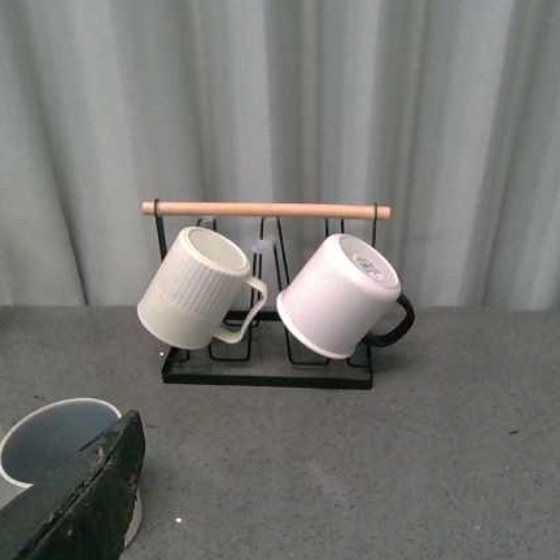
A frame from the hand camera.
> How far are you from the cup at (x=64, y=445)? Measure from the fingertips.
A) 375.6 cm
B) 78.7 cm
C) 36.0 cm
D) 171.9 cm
C
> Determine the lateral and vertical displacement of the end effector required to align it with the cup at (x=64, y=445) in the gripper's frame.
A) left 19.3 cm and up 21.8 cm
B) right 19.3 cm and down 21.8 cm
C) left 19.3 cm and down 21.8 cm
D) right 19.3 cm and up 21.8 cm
C
